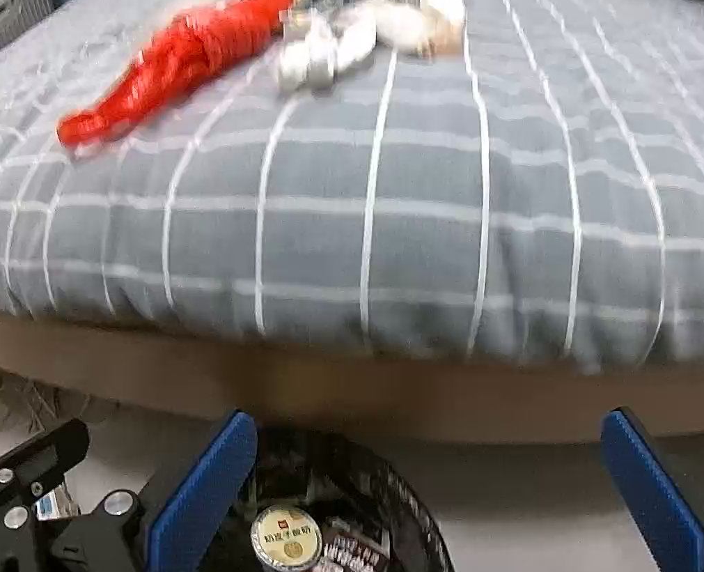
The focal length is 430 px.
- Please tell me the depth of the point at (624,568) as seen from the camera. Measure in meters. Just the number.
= 0.437
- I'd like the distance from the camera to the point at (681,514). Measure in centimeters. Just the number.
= 5.4
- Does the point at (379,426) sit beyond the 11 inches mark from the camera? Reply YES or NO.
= YES
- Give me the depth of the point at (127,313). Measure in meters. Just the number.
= 0.215
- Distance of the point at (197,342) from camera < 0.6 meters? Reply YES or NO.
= YES
